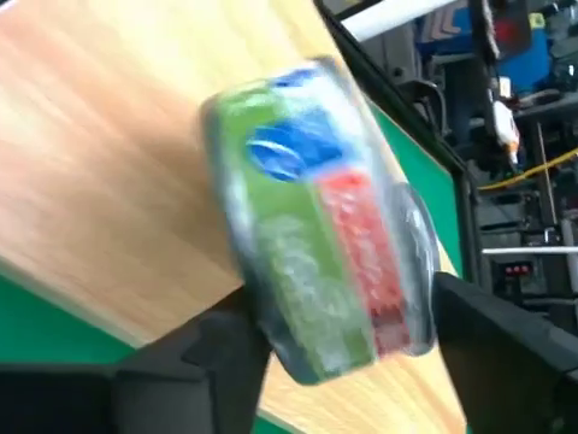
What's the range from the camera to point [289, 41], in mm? Roughly 192 mm
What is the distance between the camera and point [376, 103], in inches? Roughly 15.1 in
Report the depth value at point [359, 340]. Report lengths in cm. Roughly 8.4 cm
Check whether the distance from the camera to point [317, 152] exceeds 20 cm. No
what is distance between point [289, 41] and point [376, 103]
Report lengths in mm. Roughly 212 mm
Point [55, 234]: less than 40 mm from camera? No
